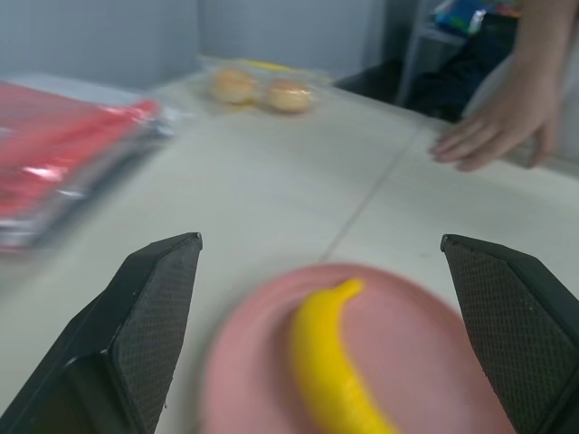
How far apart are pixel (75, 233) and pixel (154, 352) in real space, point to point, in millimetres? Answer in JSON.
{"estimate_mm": 314}
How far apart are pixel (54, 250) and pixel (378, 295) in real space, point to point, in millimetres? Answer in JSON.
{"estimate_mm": 282}
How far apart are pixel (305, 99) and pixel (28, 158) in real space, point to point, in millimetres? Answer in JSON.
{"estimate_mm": 373}
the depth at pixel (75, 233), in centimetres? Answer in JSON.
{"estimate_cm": 33.0}
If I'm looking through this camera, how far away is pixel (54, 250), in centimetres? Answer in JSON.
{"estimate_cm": 31.2}
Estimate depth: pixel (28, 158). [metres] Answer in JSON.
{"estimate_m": 0.302}
